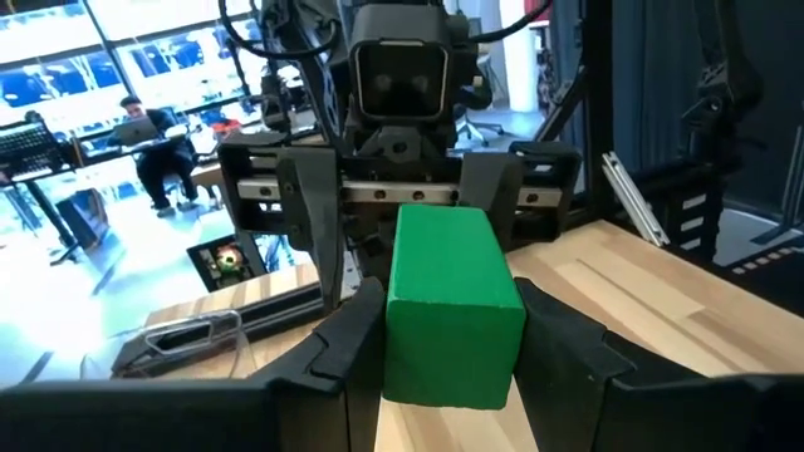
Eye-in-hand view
[request] Find the distance between the green block seen at x=456, y=312 and the camera. (in m) Round it.
[reply] 0.08
[request] Does the green block seen at x=456, y=312 surpass 0.01 metres in width?
[reply] yes
